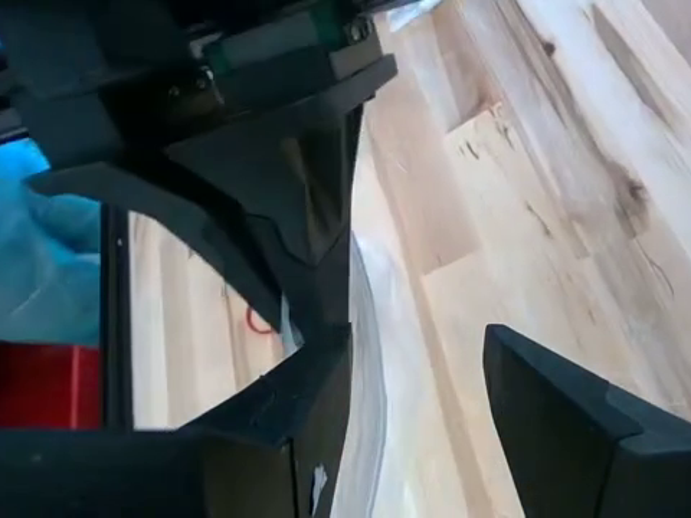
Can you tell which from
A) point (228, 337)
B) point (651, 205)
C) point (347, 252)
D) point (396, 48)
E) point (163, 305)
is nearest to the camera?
point (347, 252)

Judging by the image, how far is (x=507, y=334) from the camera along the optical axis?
0.095 metres

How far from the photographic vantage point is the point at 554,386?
69 mm

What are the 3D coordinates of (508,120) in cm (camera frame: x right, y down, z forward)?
(9.9, -8.4, 27.6)

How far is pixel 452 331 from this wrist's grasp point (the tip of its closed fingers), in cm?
16.6

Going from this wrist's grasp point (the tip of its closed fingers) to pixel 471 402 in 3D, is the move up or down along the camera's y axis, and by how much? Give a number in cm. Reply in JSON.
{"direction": "down", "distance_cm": 5.8}

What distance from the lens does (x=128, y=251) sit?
0.523 m

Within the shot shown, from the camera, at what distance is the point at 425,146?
0.311m

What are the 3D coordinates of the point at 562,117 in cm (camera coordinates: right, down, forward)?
(12.3, -8.0, 25.6)

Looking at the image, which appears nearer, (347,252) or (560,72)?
(347,252)

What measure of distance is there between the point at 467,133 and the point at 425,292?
105 mm

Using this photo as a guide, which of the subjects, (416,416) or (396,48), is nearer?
(416,416)

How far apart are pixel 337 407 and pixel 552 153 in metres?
0.225

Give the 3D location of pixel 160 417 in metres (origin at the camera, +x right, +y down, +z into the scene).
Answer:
(-0.161, 0.140, 0.418)

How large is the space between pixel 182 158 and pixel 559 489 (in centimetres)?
9.2

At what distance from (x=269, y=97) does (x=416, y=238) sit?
0.218m

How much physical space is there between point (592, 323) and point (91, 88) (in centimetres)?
22.4

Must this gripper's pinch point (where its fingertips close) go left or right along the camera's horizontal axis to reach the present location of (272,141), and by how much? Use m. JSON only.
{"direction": "left", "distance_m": 0.032}

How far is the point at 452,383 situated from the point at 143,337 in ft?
1.078

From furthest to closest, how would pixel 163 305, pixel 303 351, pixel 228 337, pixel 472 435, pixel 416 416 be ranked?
pixel 163 305, pixel 228 337, pixel 416 416, pixel 472 435, pixel 303 351

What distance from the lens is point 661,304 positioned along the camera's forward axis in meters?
0.205

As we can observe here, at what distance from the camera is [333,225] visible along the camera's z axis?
0.385 feet

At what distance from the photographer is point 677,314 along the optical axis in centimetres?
20.0

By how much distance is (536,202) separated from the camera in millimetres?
254

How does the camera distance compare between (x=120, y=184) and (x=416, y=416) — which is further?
(x=416, y=416)

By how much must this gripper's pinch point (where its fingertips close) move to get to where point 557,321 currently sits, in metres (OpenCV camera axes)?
(0.091, 0.012, 0.123)

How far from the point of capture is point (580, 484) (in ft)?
0.205
